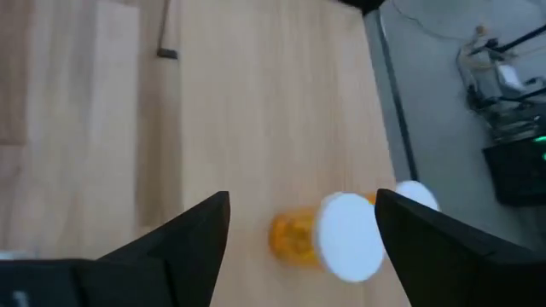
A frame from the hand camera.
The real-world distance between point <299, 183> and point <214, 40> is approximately 12.9 cm.
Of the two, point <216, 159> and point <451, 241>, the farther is point <216, 159>.
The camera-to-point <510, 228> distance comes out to 197.0 cm.
